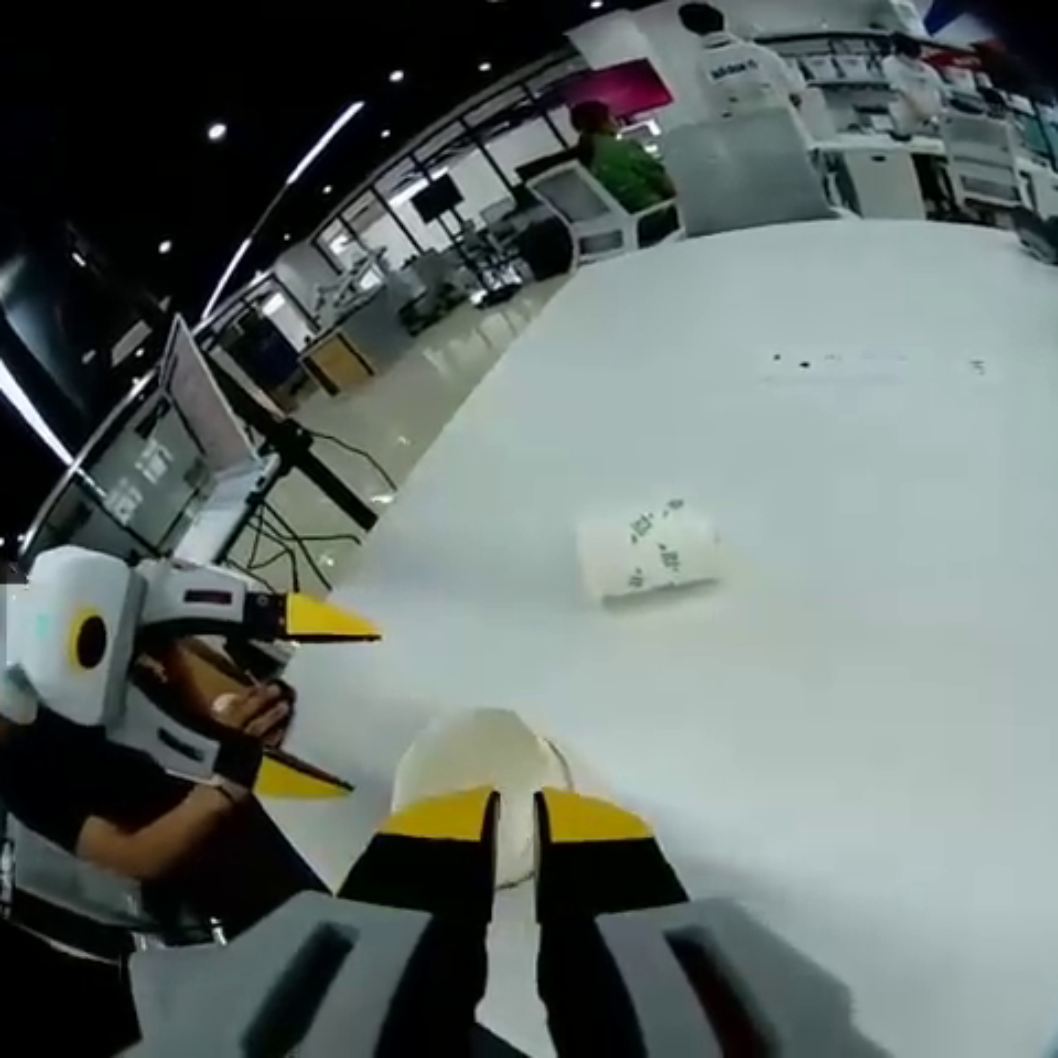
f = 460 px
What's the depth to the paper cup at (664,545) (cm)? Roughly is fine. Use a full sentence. The paper cup at (664,545) is at a depth of 27cm.
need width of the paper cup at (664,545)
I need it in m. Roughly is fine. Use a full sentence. The estimated width of the paper cup at (664,545) is 0.05m.
